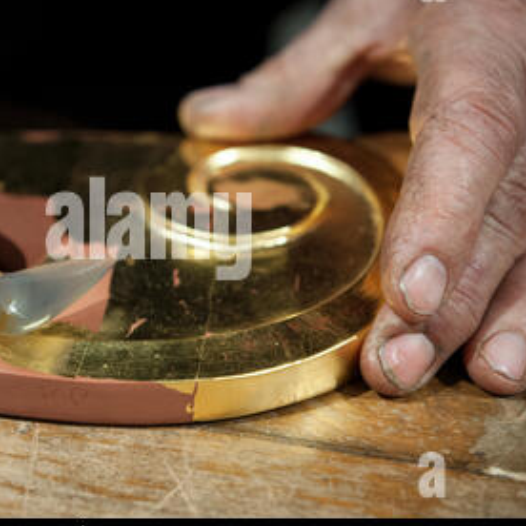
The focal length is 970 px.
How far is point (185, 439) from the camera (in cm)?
23.0
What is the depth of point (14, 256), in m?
0.269
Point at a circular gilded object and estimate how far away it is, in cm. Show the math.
Position in the image: (225, 321)
Edge pixels: (20, 412), (397, 183)
Size in pixels = sqrt((397 - 20)^2 + (412 - 183)^2) = 441 px
Actual size: about 11.0 cm
Distance = focal length * actual size / size in pixels = 970 * 11.0 / 441 = 24.2 cm
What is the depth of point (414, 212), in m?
0.234
